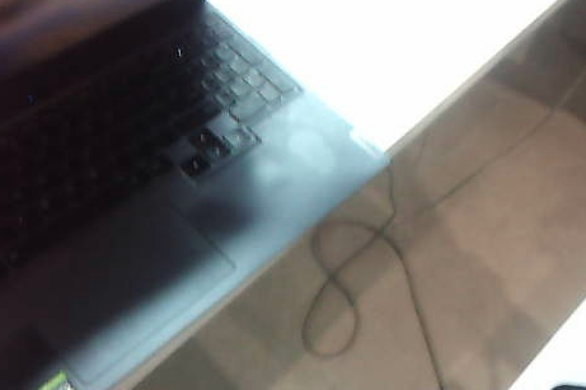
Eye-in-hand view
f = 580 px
how wide would u say the trackpad is
Measure in cm. Answer: About 11.6 cm
What's the distance from my viewpoint to the trackpad (cm)? Answer: About 39.5 cm
